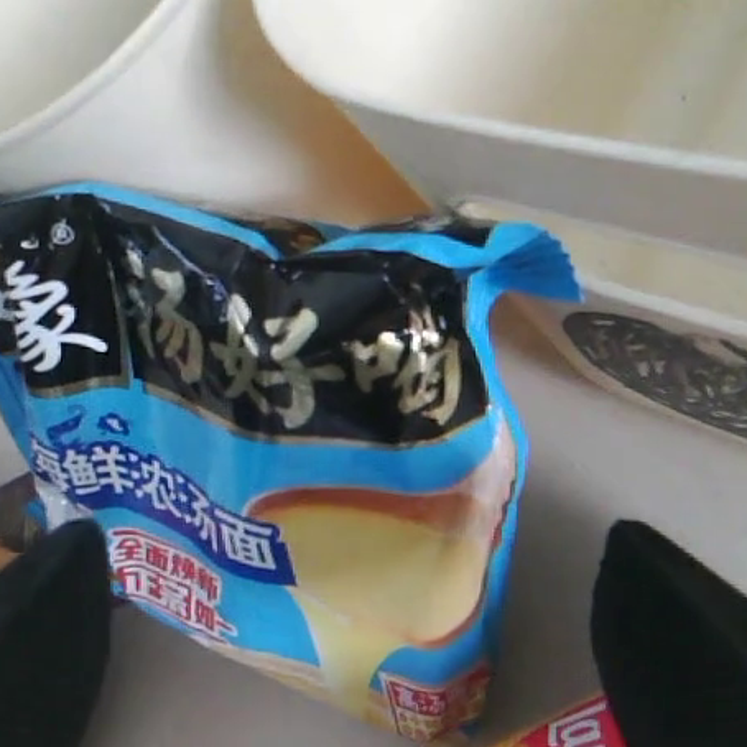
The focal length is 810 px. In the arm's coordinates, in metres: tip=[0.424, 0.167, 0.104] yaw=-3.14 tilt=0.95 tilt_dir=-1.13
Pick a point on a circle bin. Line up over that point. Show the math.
Circle bin: at (617, 107)
Spot straight below the gripper: (563, 662)
Offset right in the image ≈ 0.036 m
Offset up in the image ≈ 0.165 m
Image right, in the arm's axes = (cos(yaw), sin(yaw)) = (cos(-3.14), sin(-3.14)) = (-1.000, -0.002)
Image up, in the arm's axes = (-sin(yaw), cos(yaw)) = (0.002, -1.000)
Move = offset right × image right + offset up × image up = 0.036 × (-1.000, -0.002) + 0.165 × (0.002, -1.000) = (-0.036, -0.165) m
New position = tip + move = (0.424, 0.167) + (-0.036, -0.165) = (0.388, 0.002) m
Length of the move = √((-0.036)² + (-0.165)²) = 0.169 m
Lined up already (within 0.02 m)? 0.169 ≥ 0.02, so no
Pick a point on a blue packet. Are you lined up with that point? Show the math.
Blue packet: at (267, 399)
Spot straight below the gripper: (563, 662)
Offset right in the image ≈ -0.021 m
Offset up in the image ≈ 0.034 m
Image right, in the arm's axes = (cos(yaw), sin(yaw)) = (cos(-3.14), sin(-3.14)) = (-1.000, -0.002)
Image up, in the arm's axes = (-sin(yaw), cos(yaw)) = (0.002, -1.000)
Move = offset right × image right + offset up × image up = -0.021 × (-1.000, -0.002) + 0.034 × (0.002, -1.000) = (0.021, -0.034) m
New position = tip + move = (0.424, 0.167) + (0.021, -0.034) = (0.445, 0.133) m
Length of the move = √(0.021² + (-0.034)²) = 0.040 m
Lined up (within 0.02 m)? 0.040 ≥ 0.02, so no
